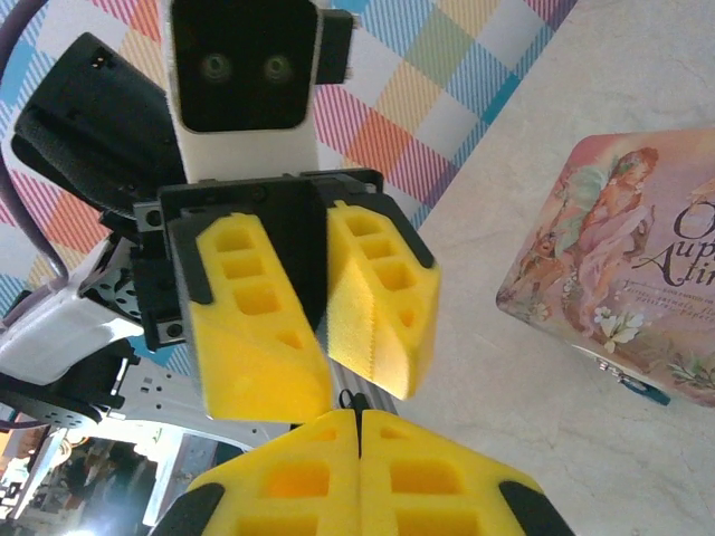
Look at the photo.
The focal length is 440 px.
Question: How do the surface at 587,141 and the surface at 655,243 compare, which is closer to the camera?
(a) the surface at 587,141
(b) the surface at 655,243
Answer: b

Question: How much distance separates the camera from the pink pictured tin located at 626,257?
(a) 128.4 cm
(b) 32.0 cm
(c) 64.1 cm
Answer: b

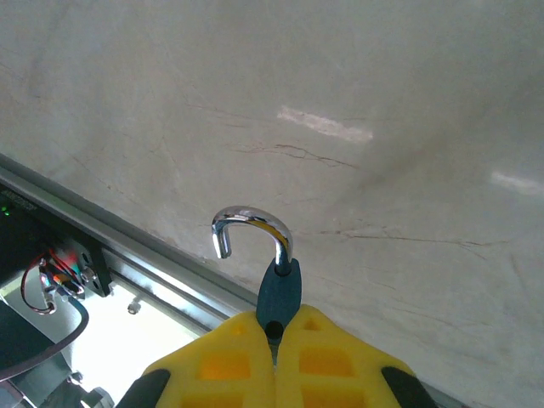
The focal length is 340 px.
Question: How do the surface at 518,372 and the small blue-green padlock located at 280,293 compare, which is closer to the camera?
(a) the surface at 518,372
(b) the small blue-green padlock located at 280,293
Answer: b

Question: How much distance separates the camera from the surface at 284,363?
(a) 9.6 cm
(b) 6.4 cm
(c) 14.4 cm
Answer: b

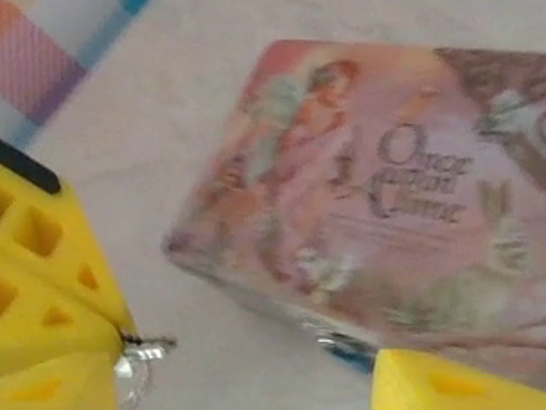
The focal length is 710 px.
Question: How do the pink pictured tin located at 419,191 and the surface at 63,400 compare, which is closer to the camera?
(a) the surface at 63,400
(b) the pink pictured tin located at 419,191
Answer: a

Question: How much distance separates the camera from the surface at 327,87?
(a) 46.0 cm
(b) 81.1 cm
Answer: a

